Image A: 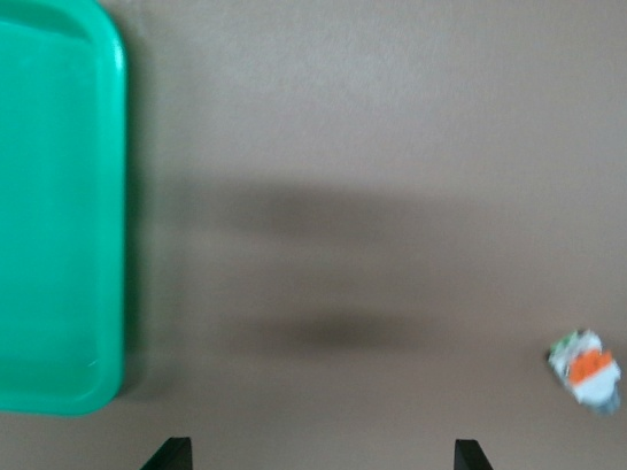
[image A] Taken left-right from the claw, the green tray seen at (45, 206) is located 19 cm left.
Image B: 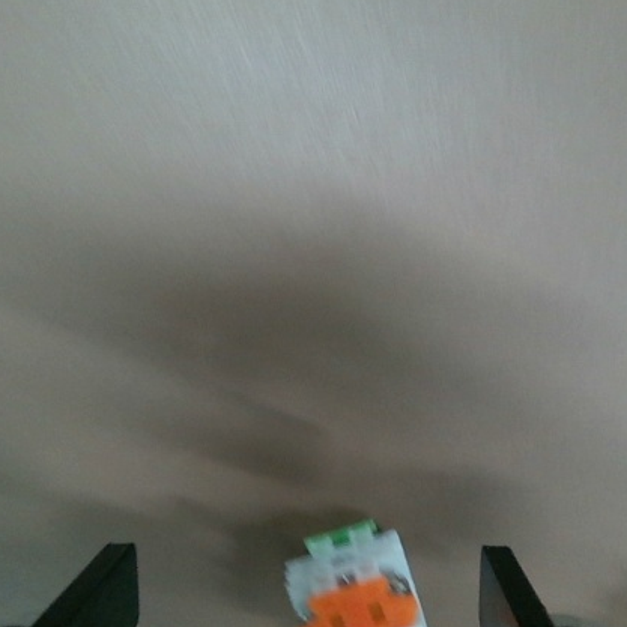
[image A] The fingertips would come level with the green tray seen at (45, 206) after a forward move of 13 cm.
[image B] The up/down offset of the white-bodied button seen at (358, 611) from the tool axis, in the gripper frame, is 2 cm down.
